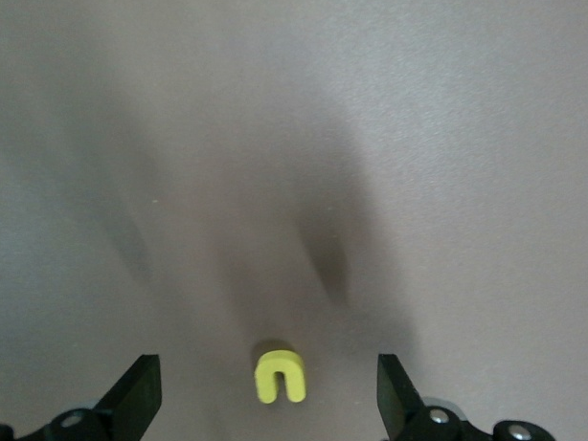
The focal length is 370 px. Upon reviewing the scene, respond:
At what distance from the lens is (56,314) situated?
0.191 metres

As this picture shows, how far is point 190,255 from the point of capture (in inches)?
7.00

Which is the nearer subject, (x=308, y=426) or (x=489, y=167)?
(x=489, y=167)

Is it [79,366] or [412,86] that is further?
[79,366]

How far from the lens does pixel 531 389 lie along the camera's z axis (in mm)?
174

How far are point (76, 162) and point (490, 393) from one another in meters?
0.227

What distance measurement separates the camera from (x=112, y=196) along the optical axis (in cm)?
17.6

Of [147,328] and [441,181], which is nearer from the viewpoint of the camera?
[441,181]

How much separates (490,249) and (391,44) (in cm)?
9.8

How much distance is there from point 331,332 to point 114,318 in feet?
0.363

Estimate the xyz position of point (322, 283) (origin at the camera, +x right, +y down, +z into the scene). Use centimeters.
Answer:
(1.3, 3.0, 17.4)

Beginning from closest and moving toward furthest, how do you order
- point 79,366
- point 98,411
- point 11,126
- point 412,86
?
1. point 98,411
2. point 412,86
3. point 11,126
4. point 79,366

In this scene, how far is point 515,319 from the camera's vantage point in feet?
0.553

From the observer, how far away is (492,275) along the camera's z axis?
16.6 centimetres

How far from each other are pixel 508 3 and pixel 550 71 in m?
0.032

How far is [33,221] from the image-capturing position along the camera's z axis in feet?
0.599

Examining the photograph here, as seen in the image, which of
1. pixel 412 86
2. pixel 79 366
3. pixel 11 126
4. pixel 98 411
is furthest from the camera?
pixel 79 366

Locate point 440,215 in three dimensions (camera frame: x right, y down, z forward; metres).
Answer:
(0.064, -0.002, 0.163)

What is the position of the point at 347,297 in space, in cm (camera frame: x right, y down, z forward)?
(2.5, 3.6, 17.4)

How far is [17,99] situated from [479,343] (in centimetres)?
24.4

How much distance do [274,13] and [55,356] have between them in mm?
203

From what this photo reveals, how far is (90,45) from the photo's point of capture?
0.164 meters

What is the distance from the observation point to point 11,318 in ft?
0.637
